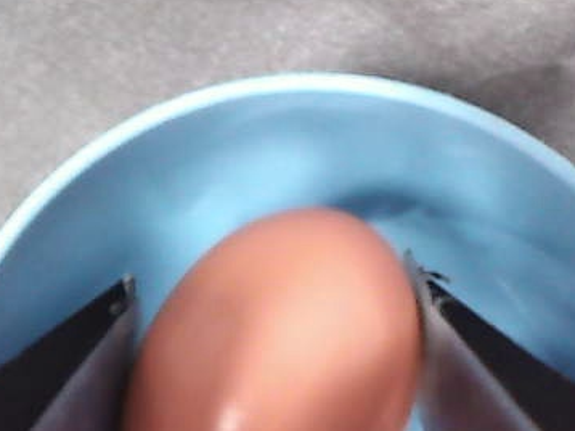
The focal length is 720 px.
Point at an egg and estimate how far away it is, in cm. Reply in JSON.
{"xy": [273, 373], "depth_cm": 9.8}
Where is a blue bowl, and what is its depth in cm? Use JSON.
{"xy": [460, 188], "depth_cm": 12.7}
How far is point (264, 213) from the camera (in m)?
0.14
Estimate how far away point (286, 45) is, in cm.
17.0
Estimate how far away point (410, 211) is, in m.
0.14
